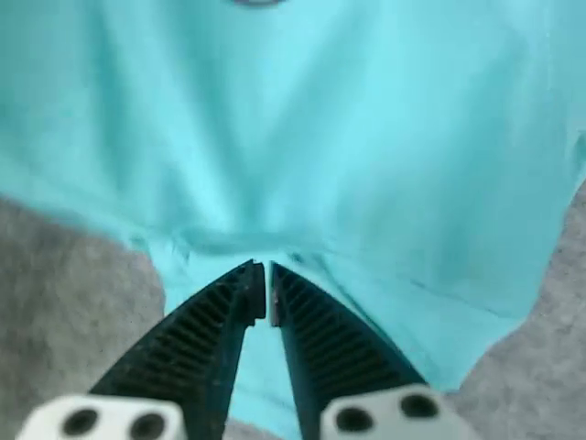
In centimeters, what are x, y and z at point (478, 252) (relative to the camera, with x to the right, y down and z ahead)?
(7.1, 1.4, 15.5)

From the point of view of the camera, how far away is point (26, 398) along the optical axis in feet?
0.661

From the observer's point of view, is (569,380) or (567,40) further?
(569,380)

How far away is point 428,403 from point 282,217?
0.088m

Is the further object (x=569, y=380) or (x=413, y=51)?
(x=569, y=380)

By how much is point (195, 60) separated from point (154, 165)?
0.040 m

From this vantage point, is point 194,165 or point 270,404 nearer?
point 194,165

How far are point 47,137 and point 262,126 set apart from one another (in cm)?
7.7

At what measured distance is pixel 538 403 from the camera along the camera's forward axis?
0.612 ft

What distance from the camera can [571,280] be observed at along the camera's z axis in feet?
0.552

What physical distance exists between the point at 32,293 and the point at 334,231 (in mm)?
135

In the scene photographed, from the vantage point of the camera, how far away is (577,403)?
0.185m

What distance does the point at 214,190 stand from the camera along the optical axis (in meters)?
0.151

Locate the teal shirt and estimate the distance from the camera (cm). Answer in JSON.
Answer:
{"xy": [302, 138], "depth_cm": 14.5}

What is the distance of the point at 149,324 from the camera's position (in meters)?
0.184

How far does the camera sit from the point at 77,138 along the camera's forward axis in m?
0.148

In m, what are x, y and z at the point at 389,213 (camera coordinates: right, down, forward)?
(0.037, 0.000, 0.151)

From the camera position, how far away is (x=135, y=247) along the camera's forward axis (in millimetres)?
167
